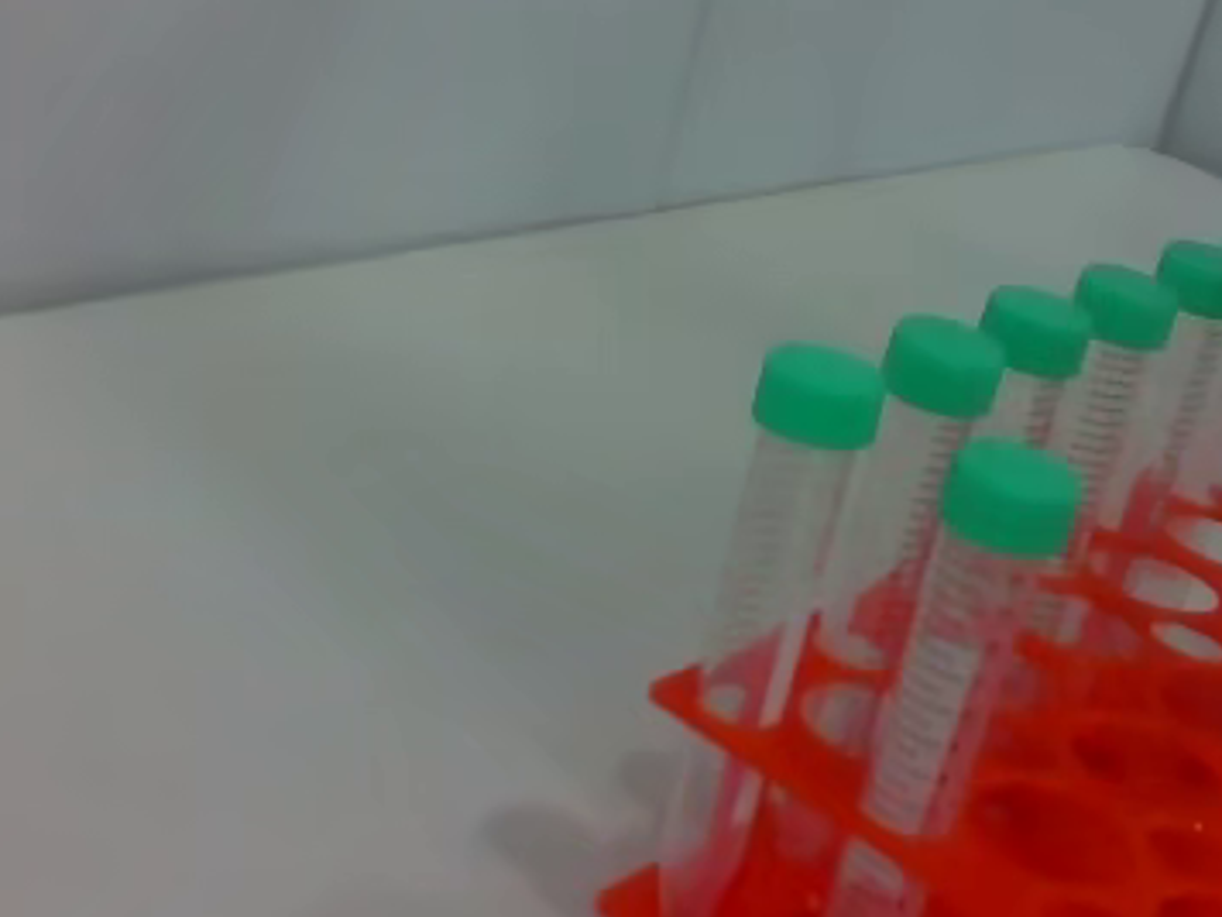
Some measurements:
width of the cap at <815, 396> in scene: 20 millimetres.
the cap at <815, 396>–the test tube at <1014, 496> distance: 38 millimetres.
